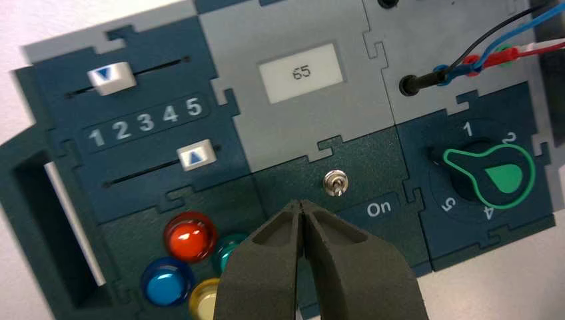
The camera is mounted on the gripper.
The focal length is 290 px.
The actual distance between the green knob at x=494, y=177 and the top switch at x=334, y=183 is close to 10cm.
